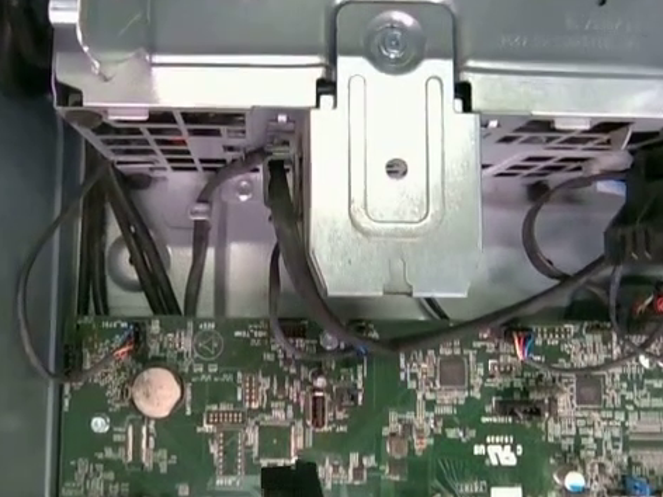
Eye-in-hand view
### Hey, how wide's the round silver coin battery? Round it. Use a full sentence.
A gripper closing on the round silver coin battery needs an opening of about 2 centimeters.

### what depth is the green board at
Round it. Use a full sentence.
The estimated depth of the green board from the camera is 23 centimeters.

### Estimate the distance from the camera to the grey metal cage. Round it. Use a full sentence.
Relative to the camera, the grey metal cage sits at a depth of 16 centimeters.

### Where along the depth axis is the round silver coin battery, counting from the camera? Round it. Use a full sentence.
The round silver coin battery sits 23 centimeters from the camera.

### Give me the direct distance from the green board at (374, 423) to the round silver coin battery at (156, 392). Round it. Use a full sentence.
Between the green board and the round silver coin battery, the distance is 9 centimeters.

